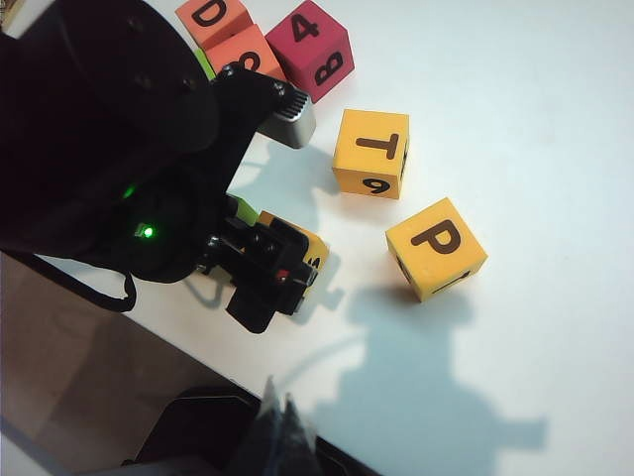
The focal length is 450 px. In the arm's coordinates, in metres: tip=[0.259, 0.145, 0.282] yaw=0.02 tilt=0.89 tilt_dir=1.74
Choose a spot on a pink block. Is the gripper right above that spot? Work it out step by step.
Pink block: at (309, 44)
Where the gripper would land: (376, 398)
Error right in the image ≈ -0.044 m
Error up in the image ≈ 0.272 m
Image right, in the arm's axes = (cos(yaw), sin(yaw)) = (cos(0.02), sin(0.02)) = (1.000, 0.020)
Image up, in the arm's axes = (-sin(yaw), cos(yaw)) = (-0.020, 1.000)
Move = error right × image right + error up × image up = -0.044 × (1.000, 0.020) + 0.272 × (-0.020, 1.000) = (-0.049, 0.271) m
New position = tip + move = (0.259, 0.145) + (-0.049, 0.271) = (0.210, 0.416) m
Distance to move = √((-0.049)² + 0.271²) = 0.275 m
Lined up (within 0.02 m)? 0.275 ≥ 0.02, so no
